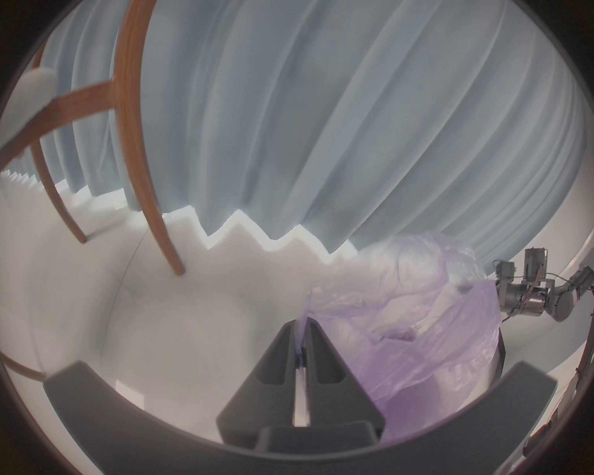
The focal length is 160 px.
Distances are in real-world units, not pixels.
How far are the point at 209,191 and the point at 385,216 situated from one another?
0.511 meters

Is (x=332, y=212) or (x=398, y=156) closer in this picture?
(x=398, y=156)

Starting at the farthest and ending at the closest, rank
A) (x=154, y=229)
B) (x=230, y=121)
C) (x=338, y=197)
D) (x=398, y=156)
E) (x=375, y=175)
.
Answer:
(x=338, y=197) → (x=375, y=175) → (x=398, y=156) → (x=230, y=121) → (x=154, y=229)

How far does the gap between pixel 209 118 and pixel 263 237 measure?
1.209ft

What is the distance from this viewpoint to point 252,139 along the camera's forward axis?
323 millimetres

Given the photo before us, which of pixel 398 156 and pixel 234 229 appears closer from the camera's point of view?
pixel 398 156

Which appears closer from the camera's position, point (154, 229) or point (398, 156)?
point (154, 229)

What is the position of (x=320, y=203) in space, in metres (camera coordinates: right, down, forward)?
(0.073, -0.107, 0.486)

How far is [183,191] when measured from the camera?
36.3 centimetres

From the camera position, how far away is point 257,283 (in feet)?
1.343

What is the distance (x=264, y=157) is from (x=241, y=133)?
8.8 centimetres

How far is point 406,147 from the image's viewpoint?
0.918 feet

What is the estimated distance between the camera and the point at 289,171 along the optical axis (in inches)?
13.44

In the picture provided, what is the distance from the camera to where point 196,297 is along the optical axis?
1.056 ft

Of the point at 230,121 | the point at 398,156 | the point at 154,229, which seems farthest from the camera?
the point at 398,156

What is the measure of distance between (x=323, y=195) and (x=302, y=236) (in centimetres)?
17.6

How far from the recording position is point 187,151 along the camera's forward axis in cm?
28.1

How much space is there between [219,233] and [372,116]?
51.3 centimetres

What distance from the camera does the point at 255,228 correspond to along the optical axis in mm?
510

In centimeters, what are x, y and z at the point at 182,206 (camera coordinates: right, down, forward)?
(-33.2, -9.2, 40.0)

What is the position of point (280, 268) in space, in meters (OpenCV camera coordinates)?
(-0.050, 0.089, 0.465)

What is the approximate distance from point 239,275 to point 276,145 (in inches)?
13.06

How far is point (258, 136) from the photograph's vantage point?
323mm
